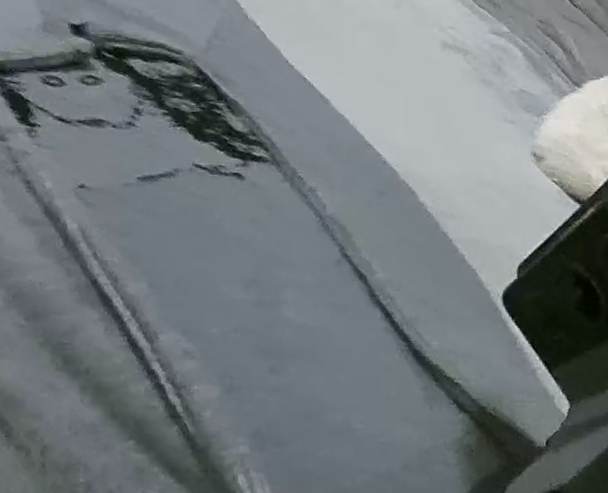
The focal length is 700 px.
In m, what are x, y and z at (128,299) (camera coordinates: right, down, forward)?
(-0.059, 0.017, 0.233)

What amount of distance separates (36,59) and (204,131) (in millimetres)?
95

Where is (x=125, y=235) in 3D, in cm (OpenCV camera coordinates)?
(-6.9, -0.5, 26.9)

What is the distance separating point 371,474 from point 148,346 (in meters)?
0.09

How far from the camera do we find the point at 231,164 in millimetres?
337

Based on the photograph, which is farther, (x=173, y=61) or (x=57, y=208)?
(x=173, y=61)

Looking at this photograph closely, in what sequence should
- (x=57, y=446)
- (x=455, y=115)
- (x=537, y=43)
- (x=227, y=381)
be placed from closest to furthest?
(x=57, y=446)
(x=227, y=381)
(x=455, y=115)
(x=537, y=43)

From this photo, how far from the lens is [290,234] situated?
0.32 m

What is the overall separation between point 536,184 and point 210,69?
257 millimetres

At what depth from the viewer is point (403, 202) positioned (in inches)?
14.86

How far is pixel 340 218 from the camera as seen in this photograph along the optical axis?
13.33 inches

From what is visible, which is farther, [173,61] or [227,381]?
[173,61]

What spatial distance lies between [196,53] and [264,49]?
0.06 metres

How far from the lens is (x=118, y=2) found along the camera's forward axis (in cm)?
42.1

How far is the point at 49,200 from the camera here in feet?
0.84

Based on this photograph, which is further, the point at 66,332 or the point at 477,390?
the point at 477,390

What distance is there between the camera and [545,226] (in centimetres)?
46.4

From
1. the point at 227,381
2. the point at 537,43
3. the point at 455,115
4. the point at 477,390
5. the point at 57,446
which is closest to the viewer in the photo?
the point at 57,446

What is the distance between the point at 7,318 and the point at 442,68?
18.84 inches

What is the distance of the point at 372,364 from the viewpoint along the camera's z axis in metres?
0.28

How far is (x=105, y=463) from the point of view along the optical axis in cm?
19.1

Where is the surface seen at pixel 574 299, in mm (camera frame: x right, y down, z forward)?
(67, 11, 166)

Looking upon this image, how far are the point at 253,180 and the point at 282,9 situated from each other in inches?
10.26
